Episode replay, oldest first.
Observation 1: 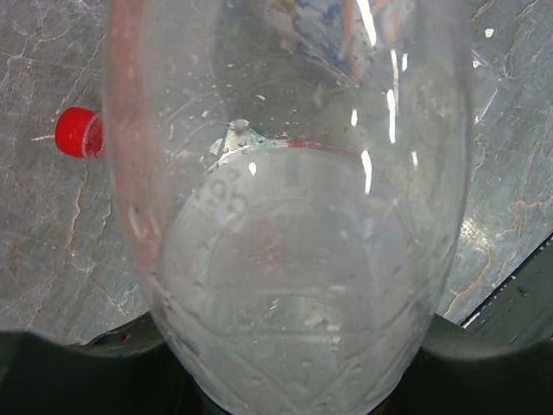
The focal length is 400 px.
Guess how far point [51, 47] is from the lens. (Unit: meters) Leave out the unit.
0.284
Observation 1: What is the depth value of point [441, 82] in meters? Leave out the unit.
0.299
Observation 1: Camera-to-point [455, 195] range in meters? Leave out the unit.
0.307
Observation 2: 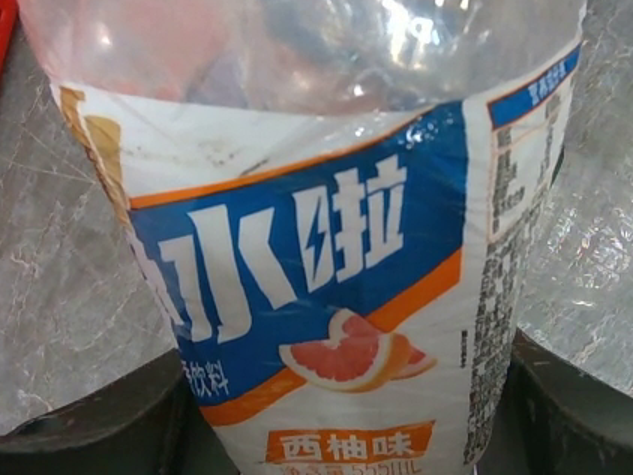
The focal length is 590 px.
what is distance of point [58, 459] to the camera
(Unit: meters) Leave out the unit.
0.057
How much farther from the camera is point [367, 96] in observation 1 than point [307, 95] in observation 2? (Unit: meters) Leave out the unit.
0.226
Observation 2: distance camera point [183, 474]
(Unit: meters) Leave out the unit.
0.090
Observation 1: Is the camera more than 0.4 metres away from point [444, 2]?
no
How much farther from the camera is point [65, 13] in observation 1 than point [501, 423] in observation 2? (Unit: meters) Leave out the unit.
0.176
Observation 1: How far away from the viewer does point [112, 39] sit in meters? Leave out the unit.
0.286
